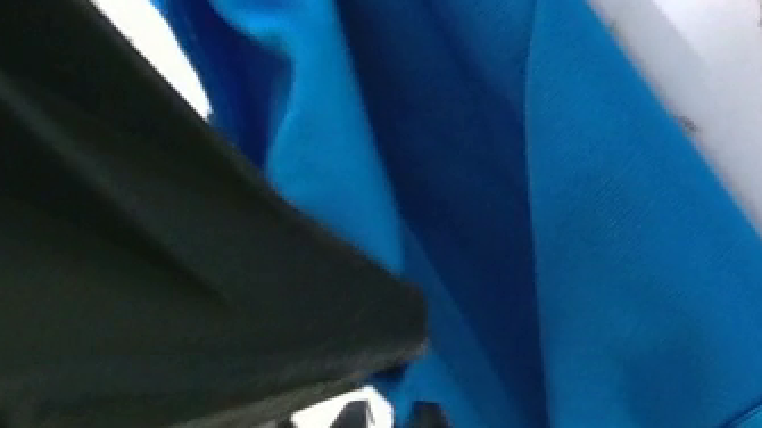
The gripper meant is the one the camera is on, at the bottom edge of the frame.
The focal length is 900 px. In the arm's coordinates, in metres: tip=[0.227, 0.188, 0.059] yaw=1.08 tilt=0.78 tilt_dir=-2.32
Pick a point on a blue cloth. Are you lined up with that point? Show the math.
Blue cloth: at (394, 48)
Spot straight below the gripper: (497, 342)
Offset right in the image ≈ -0.029 m
Offset up in the image ≈ 0.047 m
Image right, in the arm's axes = (cos(yaw), sin(yaw)) = (cos(1.08), sin(1.08)) = (0.471, 0.882)
Image up, in the arm's axes = (-sin(yaw), cos(yaw)) = (-0.882, 0.471)
Move = offset right · image right + offset up · image up = -0.029 · (0.471, 0.882) + 0.047 · (-0.882, 0.471) = (-0.055, -0.003) m
New position = tip + move = (0.227, 0.188) + (-0.055, -0.003) = (0.172, 0.185) m
Length of the move = √((-0.055)² + (-0.003)²) = 0.055 m
Lined up (within 0.02 m)? 0.055 ≥ 0.02, so no
